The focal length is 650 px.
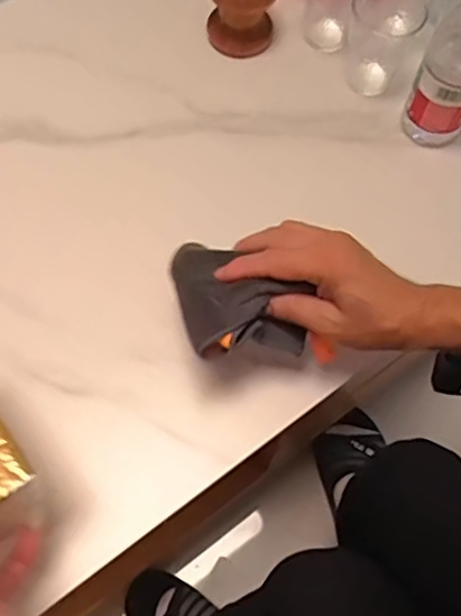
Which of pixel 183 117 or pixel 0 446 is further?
pixel 183 117

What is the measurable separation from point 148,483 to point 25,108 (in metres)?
0.41

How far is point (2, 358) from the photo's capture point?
0.56 m

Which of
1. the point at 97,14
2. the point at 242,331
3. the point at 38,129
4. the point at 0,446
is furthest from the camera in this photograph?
the point at 97,14

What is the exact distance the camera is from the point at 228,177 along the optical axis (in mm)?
695

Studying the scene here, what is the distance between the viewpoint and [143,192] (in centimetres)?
68.2

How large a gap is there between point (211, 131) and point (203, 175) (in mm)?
47

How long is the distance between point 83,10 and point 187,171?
228 millimetres

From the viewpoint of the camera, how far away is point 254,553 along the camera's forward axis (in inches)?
38.27

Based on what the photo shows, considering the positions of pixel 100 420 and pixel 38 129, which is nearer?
pixel 100 420

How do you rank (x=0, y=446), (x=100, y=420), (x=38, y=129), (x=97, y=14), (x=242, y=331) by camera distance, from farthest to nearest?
(x=97, y=14) → (x=38, y=129) → (x=100, y=420) → (x=242, y=331) → (x=0, y=446)

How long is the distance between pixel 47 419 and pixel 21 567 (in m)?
0.14

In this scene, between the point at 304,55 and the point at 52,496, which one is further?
the point at 304,55

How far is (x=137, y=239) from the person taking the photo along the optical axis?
0.69 metres

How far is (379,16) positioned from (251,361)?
390 millimetres

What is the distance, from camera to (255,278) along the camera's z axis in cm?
48.2

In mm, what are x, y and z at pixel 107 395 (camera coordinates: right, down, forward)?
(-105, 75, 549)

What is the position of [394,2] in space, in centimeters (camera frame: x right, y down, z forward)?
(16.6, -30.9, 66.5)

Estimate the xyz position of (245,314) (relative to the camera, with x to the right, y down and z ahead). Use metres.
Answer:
(0.011, 0.005, 0.475)

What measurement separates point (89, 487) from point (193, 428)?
105mm

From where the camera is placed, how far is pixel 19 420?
1.842ft

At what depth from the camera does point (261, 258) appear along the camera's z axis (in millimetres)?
486

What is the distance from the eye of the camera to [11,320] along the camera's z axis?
1.858 feet
